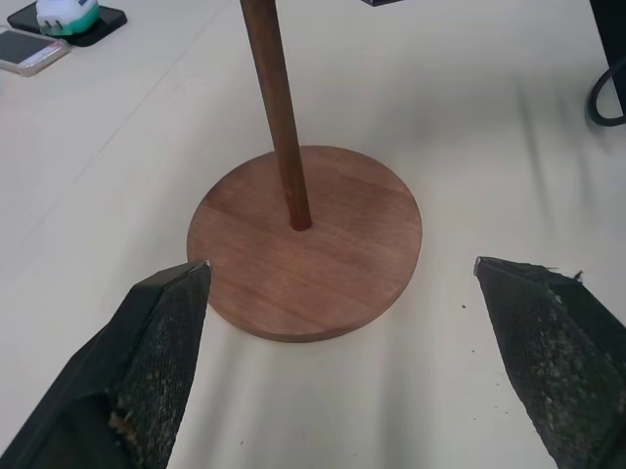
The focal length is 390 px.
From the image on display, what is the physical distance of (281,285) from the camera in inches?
8.50

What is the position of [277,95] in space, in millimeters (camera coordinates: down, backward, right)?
(-59, -161, -15)

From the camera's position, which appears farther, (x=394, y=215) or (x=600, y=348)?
(x=394, y=215)

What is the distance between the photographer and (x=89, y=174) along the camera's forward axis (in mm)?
312

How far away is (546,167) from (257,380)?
0.742 feet

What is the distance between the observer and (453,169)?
26.2 centimetres

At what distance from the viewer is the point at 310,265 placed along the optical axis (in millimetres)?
221

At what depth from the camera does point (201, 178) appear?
28.9 cm

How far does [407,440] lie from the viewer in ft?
0.564

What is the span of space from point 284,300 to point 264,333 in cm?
2.0

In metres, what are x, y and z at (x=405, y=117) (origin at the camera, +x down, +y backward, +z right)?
(-0.092, -0.298, 0.072)

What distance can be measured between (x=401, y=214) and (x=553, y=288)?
6.43 inches

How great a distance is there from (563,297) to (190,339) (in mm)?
76

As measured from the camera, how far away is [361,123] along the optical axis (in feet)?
0.985

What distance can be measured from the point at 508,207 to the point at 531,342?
0.183m

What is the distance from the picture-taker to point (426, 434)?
0.172 m

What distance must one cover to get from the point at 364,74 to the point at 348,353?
247 mm

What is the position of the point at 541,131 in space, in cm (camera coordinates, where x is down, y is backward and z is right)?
(-7.5, -27.3, 16.4)

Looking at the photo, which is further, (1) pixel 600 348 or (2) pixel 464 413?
(2) pixel 464 413

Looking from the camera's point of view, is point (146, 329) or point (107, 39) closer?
point (146, 329)

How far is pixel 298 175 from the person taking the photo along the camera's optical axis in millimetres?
202

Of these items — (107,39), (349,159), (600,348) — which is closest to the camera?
(600,348)

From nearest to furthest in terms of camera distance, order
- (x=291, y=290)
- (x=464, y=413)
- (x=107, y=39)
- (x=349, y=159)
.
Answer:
1. (x=464, y=413)
2. (x=291, y=290)
3. (x=349, y=159)
4. (x=107, y=39)
